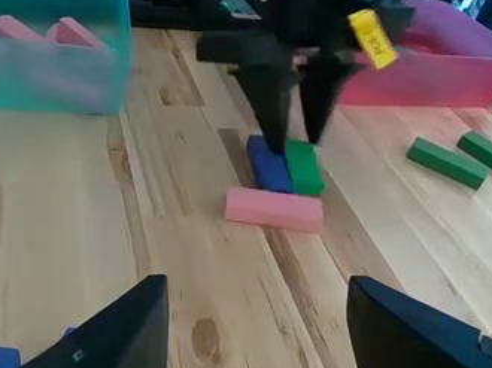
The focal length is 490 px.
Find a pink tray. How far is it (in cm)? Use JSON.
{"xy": [458, 64], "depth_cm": 54.2}
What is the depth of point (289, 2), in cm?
35.3
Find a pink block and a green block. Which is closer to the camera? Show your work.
Pink block: pixel (266, 209), depth ≈ 36.2 cm
Green block: pixel (458, 167), depth ≈ 46.1 cm
Comparison: 36.2 < 46.1
Answer: pink block
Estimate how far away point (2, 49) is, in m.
0.377
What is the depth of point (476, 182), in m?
0.457
